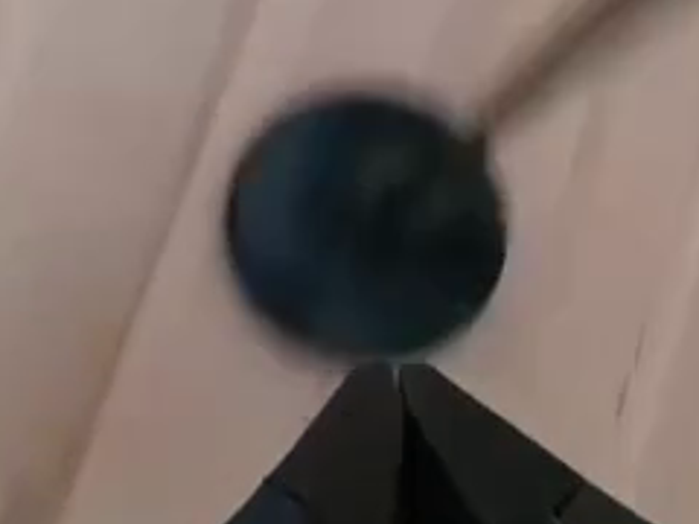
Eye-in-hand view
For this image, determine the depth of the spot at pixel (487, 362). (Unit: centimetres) 24.9 cm
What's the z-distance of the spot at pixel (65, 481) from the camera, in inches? 8.5 in
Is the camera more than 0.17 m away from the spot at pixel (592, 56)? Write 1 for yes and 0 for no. 1
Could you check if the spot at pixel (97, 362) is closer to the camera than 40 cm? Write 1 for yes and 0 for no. 1
